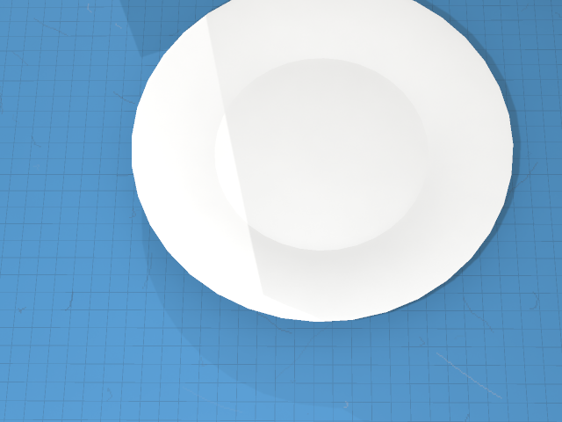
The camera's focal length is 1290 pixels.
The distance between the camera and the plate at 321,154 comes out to 70.8 centimetres.
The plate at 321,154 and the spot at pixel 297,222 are 4.3 centimetres apart.
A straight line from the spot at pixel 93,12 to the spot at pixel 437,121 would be 21.0 centimetres long.
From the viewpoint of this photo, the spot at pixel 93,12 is 75.3 centimetres away.
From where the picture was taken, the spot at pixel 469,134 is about 70.2 centimetres away.
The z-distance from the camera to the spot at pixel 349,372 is 66.2 centimetres.
